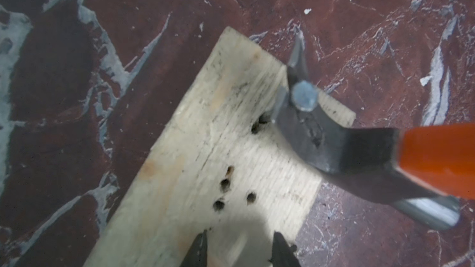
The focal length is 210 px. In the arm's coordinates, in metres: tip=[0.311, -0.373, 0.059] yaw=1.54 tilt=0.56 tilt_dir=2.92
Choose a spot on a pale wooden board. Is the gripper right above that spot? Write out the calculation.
Pale wooden board: at (206, 140)
Spot straight below the gripper: (238, 236)
Offset right in the image: about -0.015 m
Offset up in the image: about 0.043 m
Image right, in the arm's axes = (cos(yaw), sin(yaw)) = (cos(1.54), sin(1.54)) = (0.031, 1.000)
Image up, in the arm's axes = (-sin(yaw), cos(yaw)) = (-1.000, 0.031)
Move = offset right * image right + offset up * image up = -0.015 * (0.031, 1.000) + 0.043 * (-1.000, 0.031) = (-0.043, -0.014) m
Target = tip + move = (0.311, -0.373) + (-0.043, -0.014) = (0.268, -0.387) m
Length of the move = sqrt((-0.043)^2 + (-0.014)^2) = 0.045 m
Lined up (within 0.02 m)? 0.045 >= 0.02, so no
